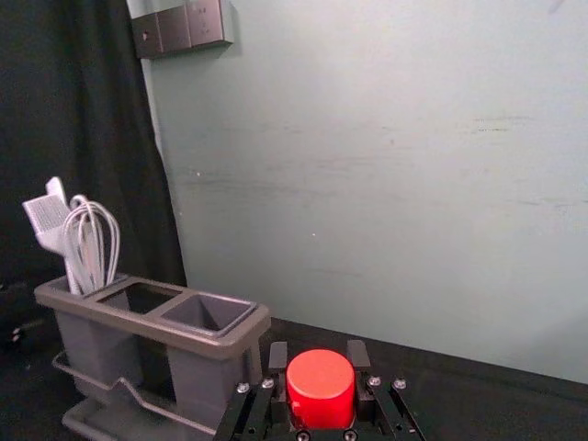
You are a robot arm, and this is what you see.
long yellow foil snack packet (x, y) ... not in frame
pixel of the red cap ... column 321, row 389
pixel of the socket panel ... column 182, row 30
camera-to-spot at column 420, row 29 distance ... 62.4 cm
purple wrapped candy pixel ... not found
